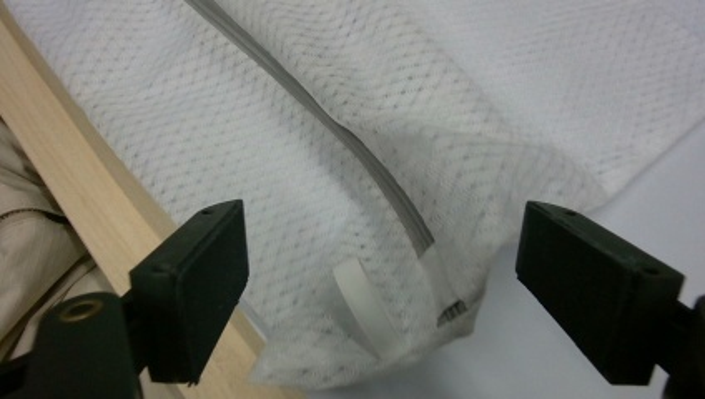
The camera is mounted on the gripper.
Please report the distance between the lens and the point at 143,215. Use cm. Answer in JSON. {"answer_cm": 18.4}
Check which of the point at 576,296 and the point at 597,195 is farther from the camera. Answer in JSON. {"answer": "point at 597,195"}
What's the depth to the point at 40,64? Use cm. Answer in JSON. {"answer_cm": 21.0}
